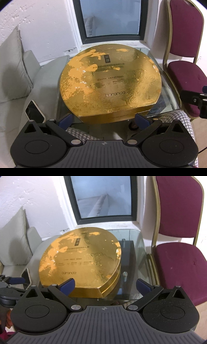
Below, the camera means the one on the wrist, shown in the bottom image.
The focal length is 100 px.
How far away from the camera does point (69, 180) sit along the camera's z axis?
0.454 meters

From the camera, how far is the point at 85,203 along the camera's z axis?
0.606 meters

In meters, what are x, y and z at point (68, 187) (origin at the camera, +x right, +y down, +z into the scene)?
(-0.251, -0.479, 0.481)

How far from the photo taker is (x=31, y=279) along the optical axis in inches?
16.90

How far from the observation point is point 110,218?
0.689 metres

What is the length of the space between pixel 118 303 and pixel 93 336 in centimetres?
30.4

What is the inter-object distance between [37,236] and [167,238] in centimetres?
95.9

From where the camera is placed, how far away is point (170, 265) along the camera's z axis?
38.3cm

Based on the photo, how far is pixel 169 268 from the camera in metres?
0.375

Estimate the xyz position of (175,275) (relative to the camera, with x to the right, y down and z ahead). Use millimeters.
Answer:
(312, 72, 346)

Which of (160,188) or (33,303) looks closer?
(33,303)

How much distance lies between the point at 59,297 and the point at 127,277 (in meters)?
0.341

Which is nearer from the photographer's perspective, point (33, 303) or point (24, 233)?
point (33, 303)

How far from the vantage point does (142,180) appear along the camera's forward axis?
1.200 feet

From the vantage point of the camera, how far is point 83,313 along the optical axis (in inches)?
2.02

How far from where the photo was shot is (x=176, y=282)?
322 millimetres

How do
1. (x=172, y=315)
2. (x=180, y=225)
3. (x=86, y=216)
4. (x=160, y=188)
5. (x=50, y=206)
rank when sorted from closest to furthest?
(x=172, y=315) → (x=160, y=188) → (x=180, y=225) → (x=50, y=206) → (x=86, y=216)

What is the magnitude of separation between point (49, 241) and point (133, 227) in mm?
640

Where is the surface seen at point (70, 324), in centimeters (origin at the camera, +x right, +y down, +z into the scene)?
(-1.9, 3.6, 4.1)

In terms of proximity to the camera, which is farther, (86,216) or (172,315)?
(86,216)

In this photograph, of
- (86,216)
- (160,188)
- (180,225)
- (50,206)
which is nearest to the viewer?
(160,188)

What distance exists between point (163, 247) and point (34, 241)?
872mm

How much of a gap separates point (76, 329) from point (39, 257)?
657 millimetres
